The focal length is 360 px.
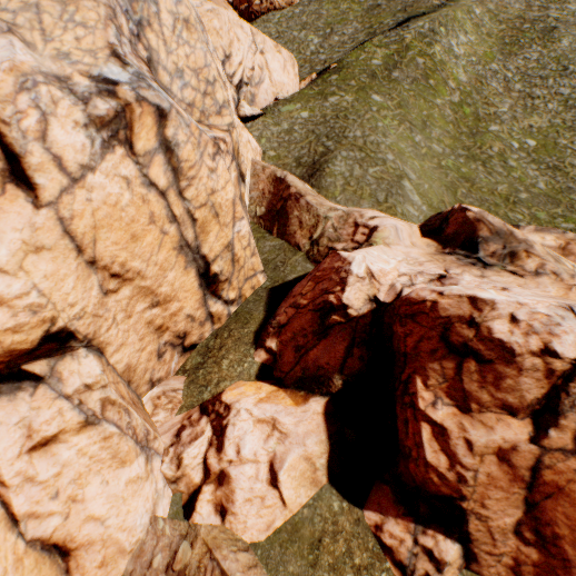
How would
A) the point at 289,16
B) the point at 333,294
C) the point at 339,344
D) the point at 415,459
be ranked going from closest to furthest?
the point at 415,459, the point at 339,344, the point at 333,294, the point at 289,16

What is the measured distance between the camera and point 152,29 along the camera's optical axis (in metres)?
13.8

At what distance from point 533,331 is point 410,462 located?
5.80m

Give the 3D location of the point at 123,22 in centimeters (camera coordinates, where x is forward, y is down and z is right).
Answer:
(1259, -924, -579)

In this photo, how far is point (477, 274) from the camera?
62.5ft

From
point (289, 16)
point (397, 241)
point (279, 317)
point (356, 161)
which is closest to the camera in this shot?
point (279, 317)

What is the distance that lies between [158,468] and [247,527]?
3.82 metres

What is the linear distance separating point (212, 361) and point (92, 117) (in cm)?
1128

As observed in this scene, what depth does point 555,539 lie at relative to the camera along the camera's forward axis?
10.5 m

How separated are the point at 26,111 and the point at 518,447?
16.9m

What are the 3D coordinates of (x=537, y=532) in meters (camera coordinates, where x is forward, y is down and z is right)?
(10.64, 7.20, 7.28)

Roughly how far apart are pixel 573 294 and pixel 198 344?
17995 mm

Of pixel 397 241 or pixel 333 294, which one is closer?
pixel 333 294

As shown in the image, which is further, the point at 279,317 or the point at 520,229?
the point at 520,229

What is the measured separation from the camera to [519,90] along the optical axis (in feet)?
134

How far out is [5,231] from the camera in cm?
896

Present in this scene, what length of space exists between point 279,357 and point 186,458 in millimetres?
6342

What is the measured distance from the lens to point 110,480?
437 inches

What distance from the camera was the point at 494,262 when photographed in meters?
20.1

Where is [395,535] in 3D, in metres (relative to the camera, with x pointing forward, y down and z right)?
(11.69, 8.26, 3.53)

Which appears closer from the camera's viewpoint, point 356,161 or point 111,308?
point 111,308

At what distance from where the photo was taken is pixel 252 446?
13155 millimetres

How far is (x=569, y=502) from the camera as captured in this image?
10300mm
